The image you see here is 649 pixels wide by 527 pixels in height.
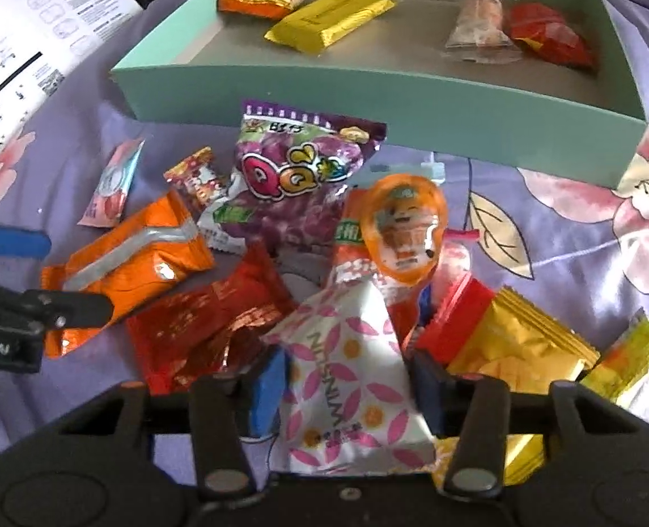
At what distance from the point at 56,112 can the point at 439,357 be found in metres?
0.463

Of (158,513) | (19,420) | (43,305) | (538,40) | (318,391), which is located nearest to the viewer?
(158,513)

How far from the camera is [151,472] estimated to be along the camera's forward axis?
2.17 inches

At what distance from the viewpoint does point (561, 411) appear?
0.070 metres

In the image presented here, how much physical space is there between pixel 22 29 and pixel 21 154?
0.294m

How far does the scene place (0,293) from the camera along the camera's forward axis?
139mm

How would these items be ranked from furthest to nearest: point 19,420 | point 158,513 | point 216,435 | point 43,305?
1. point 19,420
2. point 43,305
3. point 216,435
4. point 158,513

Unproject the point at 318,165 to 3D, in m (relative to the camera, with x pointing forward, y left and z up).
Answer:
(0.227, 0.004, 0.054)

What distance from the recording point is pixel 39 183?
31.7 centimetres

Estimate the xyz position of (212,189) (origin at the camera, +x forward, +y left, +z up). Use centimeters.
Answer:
(25.4, 7.0, 4.6)

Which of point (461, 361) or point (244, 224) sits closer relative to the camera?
point (461, 361)

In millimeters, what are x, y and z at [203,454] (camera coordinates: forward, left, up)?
(62, 20, -31)

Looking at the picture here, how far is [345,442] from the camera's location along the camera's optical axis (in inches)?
4.75

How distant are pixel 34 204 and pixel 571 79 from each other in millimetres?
464

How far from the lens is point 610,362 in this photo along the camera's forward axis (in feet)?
0.484

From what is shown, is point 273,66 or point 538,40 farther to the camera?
point 538,40

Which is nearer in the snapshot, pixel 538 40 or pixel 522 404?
pixel 522 404

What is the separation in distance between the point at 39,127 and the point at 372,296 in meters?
0.450

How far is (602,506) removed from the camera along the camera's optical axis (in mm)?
42

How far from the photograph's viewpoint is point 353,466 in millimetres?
118

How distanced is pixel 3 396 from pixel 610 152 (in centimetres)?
41.0

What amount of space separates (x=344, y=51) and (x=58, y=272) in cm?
28.2

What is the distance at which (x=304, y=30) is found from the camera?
0.318m
